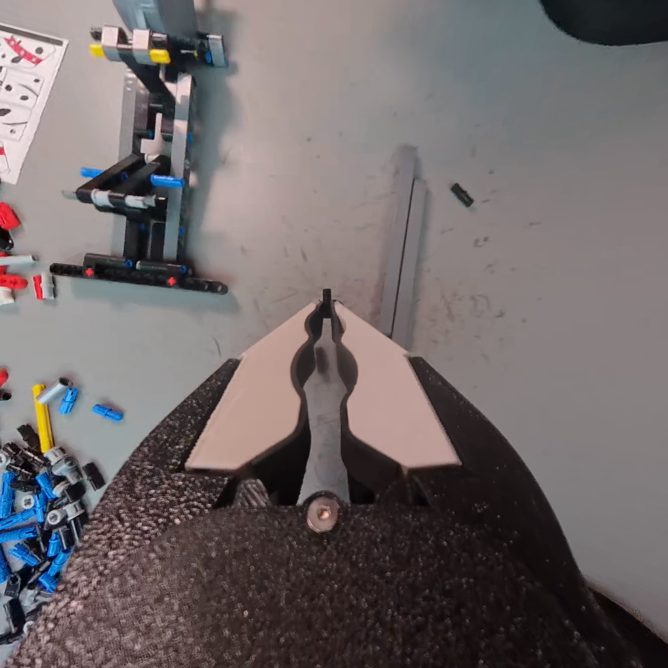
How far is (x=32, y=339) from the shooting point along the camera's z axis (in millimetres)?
173

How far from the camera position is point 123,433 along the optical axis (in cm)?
16.7

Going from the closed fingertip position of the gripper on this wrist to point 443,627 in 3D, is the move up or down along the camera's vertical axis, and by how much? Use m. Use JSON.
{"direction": "down", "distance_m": 0.056}

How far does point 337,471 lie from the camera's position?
0.534 ft

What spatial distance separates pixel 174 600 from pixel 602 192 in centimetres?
26.5

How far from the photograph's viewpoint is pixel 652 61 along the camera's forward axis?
0.18 meters

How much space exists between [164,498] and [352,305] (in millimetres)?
134

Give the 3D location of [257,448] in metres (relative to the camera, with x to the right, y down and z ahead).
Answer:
(-0.018, 0.027, 0.067)

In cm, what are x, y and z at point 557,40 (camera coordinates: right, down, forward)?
(14.7, -19.3, 18.4)

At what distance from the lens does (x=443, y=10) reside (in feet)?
0.62

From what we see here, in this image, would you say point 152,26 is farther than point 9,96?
No

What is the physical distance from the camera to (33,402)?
0.554 ft

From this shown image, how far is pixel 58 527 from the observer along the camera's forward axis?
15.6 cm

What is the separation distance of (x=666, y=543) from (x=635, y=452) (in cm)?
5.0

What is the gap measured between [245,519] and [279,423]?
0.081 feet

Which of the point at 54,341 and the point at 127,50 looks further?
the point at 54,341

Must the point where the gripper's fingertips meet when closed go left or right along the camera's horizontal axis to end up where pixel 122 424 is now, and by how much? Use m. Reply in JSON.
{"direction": "left", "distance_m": 0.126}

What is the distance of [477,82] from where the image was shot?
0.601ft

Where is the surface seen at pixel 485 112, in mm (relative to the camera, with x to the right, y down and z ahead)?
(98, -143, 181)

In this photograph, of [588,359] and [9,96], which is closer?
[588,359]

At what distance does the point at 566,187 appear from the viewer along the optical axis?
0.18 m

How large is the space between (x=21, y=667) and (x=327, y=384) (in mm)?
136

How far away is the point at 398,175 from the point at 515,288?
0.331 feet

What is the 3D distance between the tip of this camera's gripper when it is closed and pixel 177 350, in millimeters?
101

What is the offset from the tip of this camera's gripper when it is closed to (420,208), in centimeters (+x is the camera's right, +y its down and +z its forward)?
(5.4, -6.4, 2.2)
